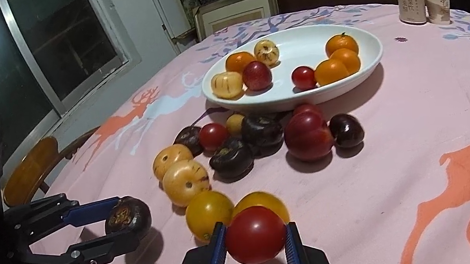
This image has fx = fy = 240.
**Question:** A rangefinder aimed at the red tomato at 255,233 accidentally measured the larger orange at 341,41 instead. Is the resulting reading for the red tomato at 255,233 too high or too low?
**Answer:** too high

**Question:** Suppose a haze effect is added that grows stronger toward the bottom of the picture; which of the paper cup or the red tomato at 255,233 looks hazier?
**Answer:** the red tomato

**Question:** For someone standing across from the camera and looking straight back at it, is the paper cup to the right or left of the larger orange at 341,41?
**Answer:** left

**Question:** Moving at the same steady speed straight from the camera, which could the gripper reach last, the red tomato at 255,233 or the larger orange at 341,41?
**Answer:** the larger orange

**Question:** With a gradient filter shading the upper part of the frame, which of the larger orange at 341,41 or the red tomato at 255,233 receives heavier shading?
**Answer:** the larger orange

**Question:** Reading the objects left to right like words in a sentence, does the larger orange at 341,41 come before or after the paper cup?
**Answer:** before

